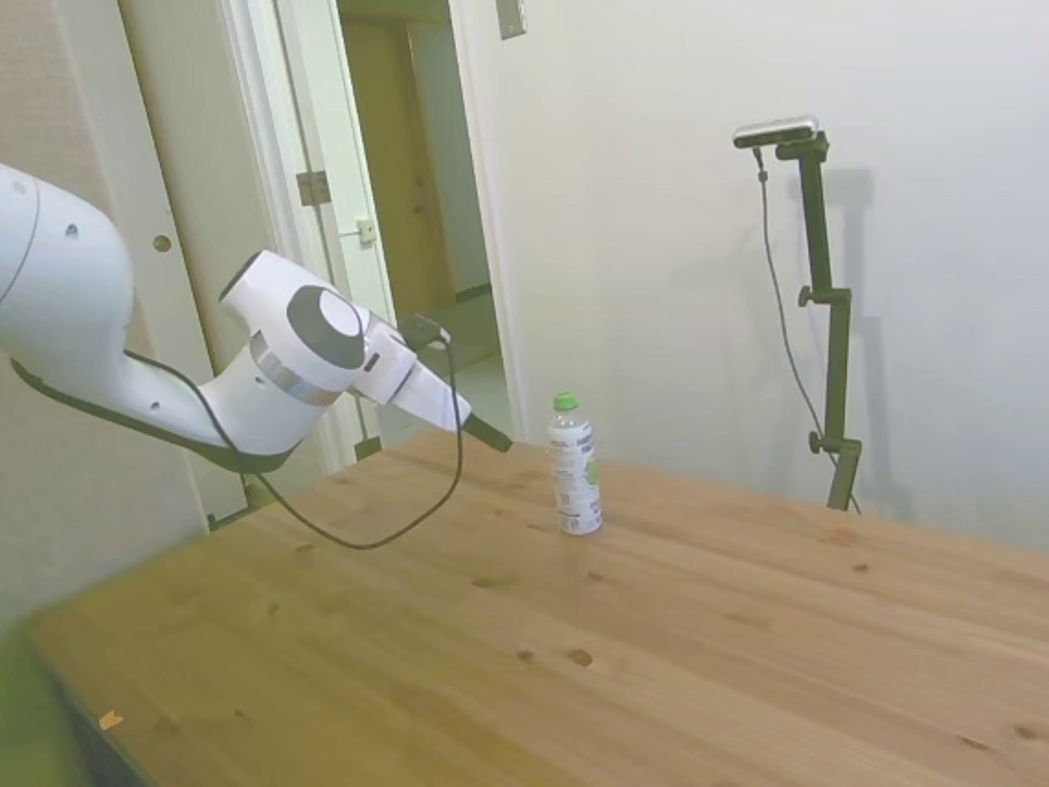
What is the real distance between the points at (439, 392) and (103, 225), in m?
0.342
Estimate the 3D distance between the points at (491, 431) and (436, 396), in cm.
11.5
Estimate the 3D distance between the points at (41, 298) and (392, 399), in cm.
33.7
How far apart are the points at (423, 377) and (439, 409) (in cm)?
3.7
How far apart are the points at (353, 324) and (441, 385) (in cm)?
11.3
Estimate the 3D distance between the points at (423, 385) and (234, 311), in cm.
19.3
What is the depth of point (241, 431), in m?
0.648
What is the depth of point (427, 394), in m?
0.738
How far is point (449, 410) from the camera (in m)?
0.750
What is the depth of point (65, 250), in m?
0.459
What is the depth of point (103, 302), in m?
0.487
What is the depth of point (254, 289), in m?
0.678
